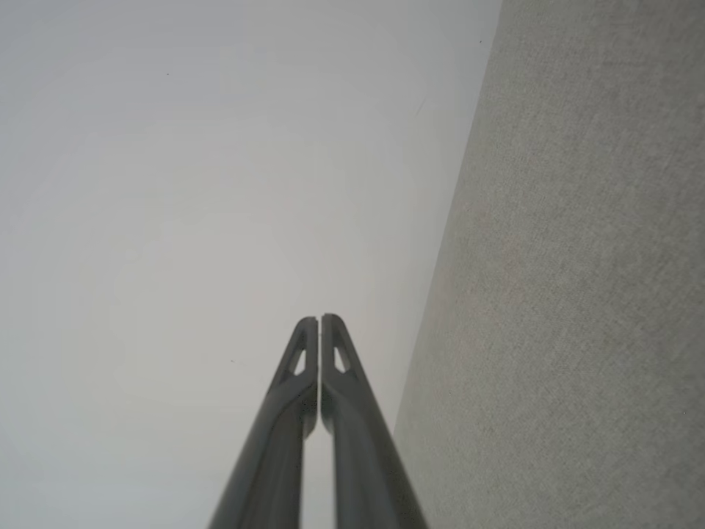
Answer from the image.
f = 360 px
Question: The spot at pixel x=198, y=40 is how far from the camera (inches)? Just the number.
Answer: 17.0

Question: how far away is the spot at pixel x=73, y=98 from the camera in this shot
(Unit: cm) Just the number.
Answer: 42.1

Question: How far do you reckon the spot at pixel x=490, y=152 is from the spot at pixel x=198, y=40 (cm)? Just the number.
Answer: 37.6

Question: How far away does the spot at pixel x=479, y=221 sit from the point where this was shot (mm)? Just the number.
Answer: 333

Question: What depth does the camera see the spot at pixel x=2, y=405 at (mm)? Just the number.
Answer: 577

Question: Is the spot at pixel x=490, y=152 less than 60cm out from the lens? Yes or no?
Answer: yes

